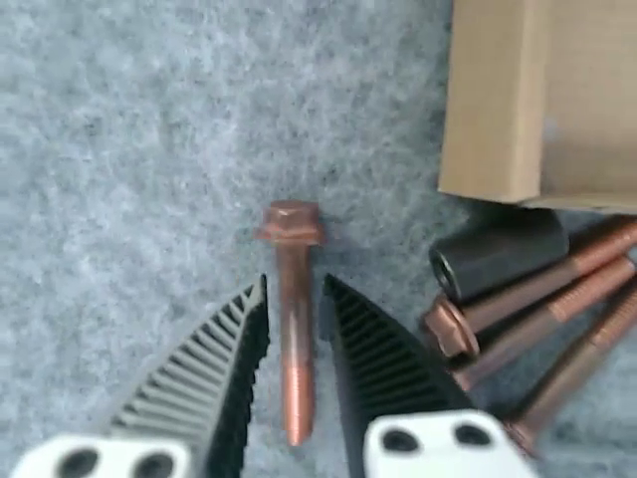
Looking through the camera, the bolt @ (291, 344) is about 0.13 metres away.
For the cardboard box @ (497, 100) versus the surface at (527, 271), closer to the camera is the cardboard box @ (497, 100).
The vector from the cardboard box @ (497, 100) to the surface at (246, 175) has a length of 0.07 metres.
